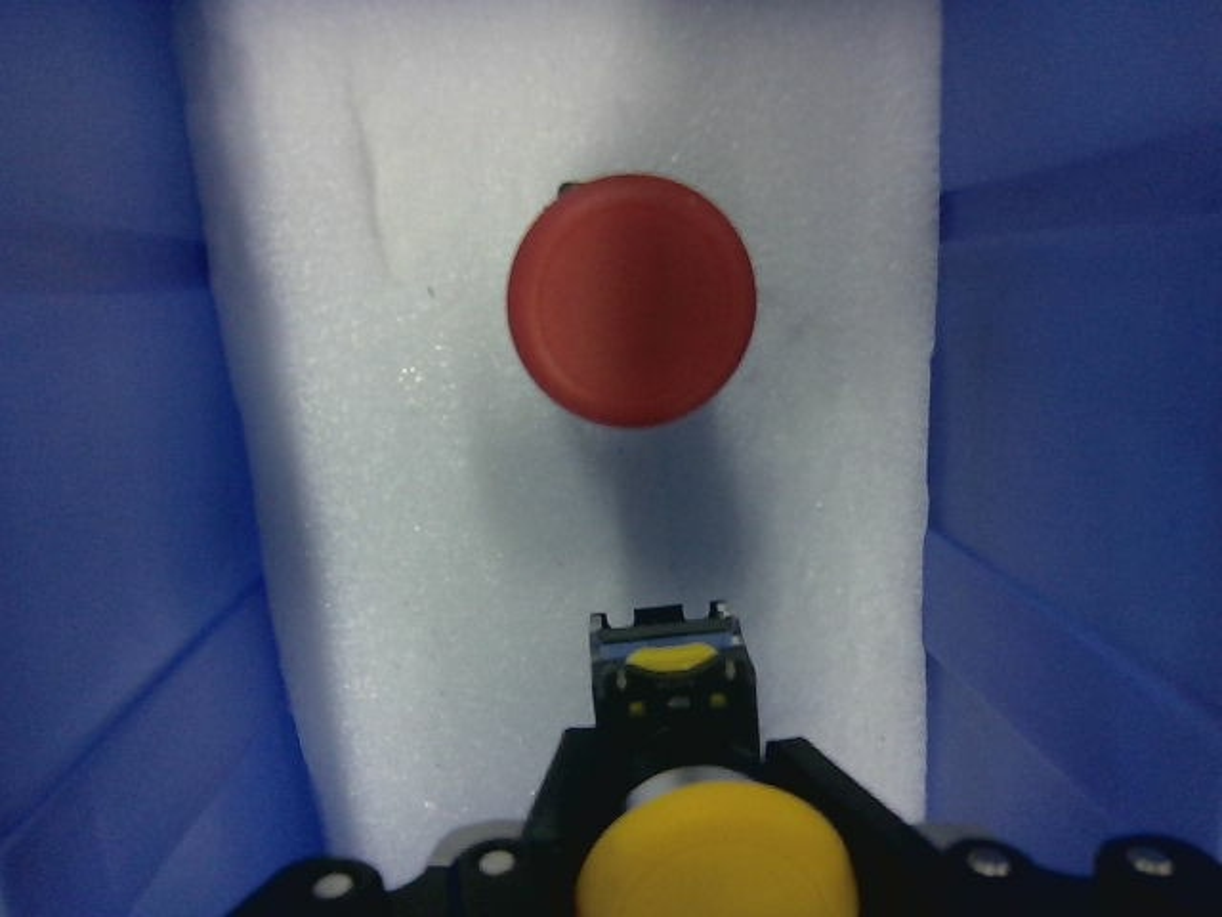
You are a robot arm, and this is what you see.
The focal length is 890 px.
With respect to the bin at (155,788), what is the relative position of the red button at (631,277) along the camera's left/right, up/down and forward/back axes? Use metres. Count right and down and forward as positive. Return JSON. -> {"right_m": 0.090, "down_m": -0.090, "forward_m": -0.034}
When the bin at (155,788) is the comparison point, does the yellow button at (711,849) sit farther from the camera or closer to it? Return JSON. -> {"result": "closer"}
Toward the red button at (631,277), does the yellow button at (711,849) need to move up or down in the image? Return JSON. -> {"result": "up"}
